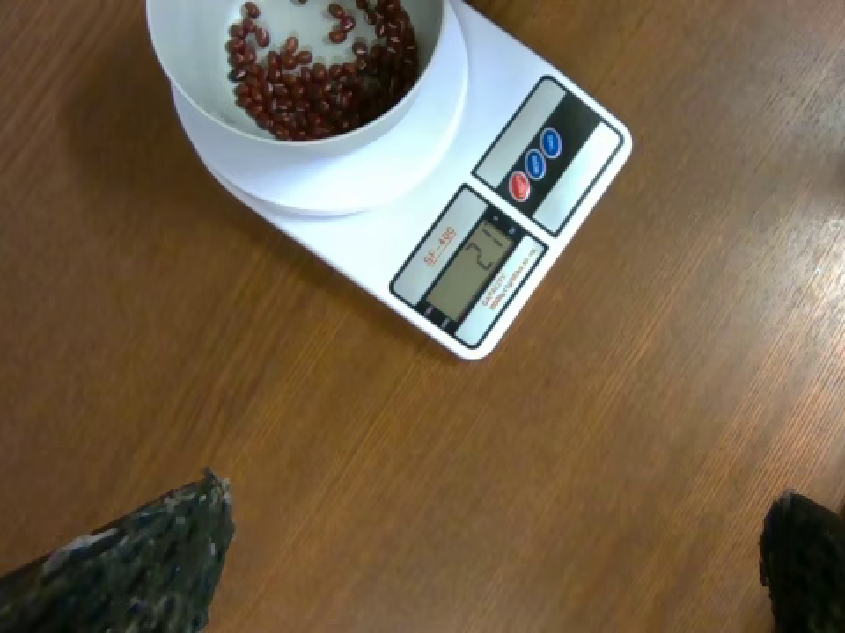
### My fingers need to get to the scale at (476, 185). Left or right, up or down, forward or back, by how much each?
Left: 1.5 centimeters, up: 0.3 centimeters, forward: 22.5 centimeters

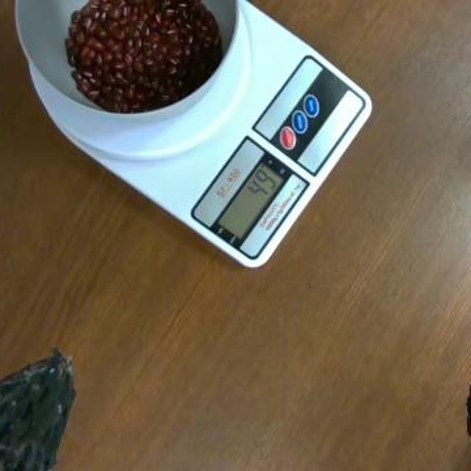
### My fingers need to get to the blue button at (310, 102). Left or right, up or down, forward or back, by how much each?
Right: 2.3 centimeters, up: 2.4 centimeters, forward: 24.4 centimeters

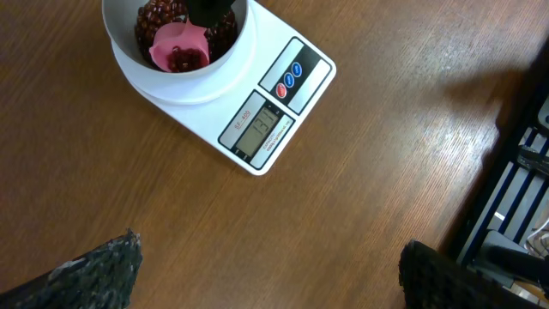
### My fingers need to get to the red button at (280, 88). Left or right, up or down, forward or back, by how much each?
Right: 0.7 centimeters, up: 0.4 centimeters, forward: 23.1 centimeters

